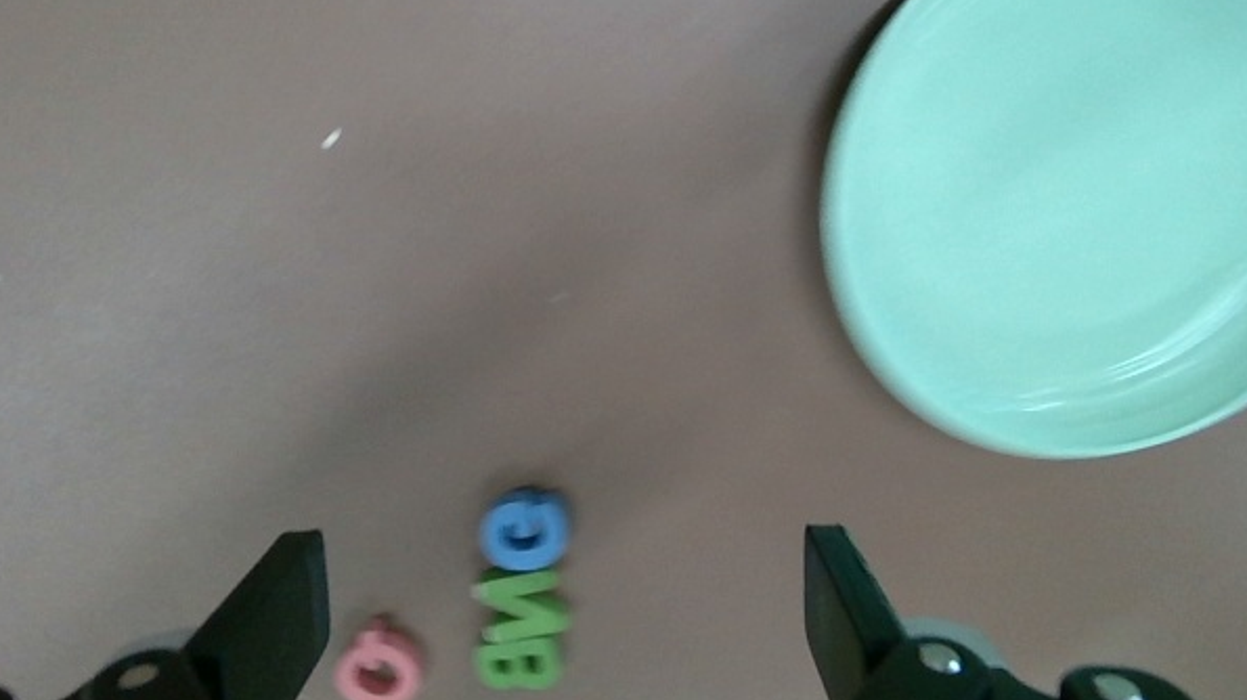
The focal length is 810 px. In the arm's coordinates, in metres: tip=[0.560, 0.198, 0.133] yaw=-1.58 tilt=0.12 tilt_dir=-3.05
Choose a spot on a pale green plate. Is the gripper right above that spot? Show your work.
Pale green plate: at (1067, 158)
Going straight down, the gripper lands at: (581, 319)
Offset right in the image ≈ 0.176 m
Offset up in the image ≈ 0.059 m
Image right, in the arm's axes = (cos(yaw), sin(yaw)) = (cos(-1.58), sin(-1.58)) = (-0.009, -1.000)
Image up, in the arm's axes = (-sin(yaw), cos(yaw)) = (1.000, -0.009)
Move = offset right × image right + offset up × image up = 0.176 × (-0.009, -1.000) + 0.059 × (1.000, -0.009) = (0.057, -0.177) m
Goal = tip + move = (0.560, 0.198) + (0.057, -0.177) = (0.617, 0.021) m
Distance to move = √(0.057² + (-0.177)²) = 0.186 m
Lined up (within 0.02 m)? 0.186 ≥ 0.02, so no
